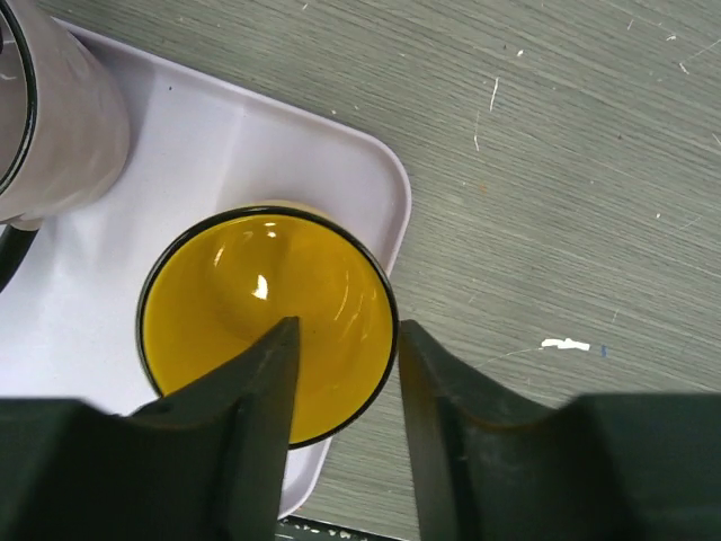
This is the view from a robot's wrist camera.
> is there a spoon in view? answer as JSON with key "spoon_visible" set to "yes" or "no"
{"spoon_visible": "no"}
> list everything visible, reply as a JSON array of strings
["yellow cup with black rim", "pale greyish cup with black rim and dark handle", "pale tray with rounded corner", "dark gripper fingers", "grey wood-grain surface"]
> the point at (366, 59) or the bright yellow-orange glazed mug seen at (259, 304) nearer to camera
The bright yellow-orange glazed mug seen at (259, 304).
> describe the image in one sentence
A dark two-fingered gripper is over a black-rimmed yellow cup on a pale tray, with a second pale cup at the upper left, all on a grey wood-grain surface.
